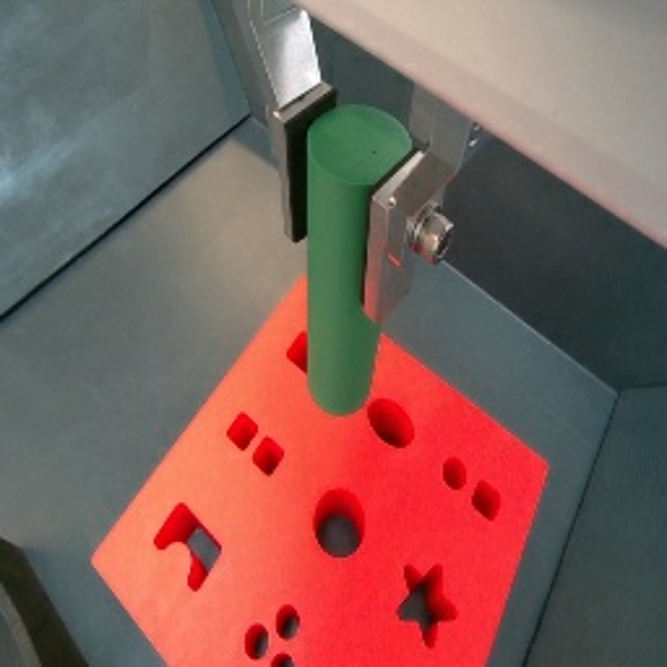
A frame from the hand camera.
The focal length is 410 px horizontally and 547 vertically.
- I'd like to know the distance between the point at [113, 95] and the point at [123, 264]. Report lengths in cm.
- About 14.8 cm
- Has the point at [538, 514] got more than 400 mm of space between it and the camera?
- No
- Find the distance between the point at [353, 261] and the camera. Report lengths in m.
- About 0.141 m
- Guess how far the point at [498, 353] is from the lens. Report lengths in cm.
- About 39.5 cm
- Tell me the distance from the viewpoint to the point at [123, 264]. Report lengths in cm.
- About 43.3 cm
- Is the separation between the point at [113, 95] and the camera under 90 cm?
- Yes
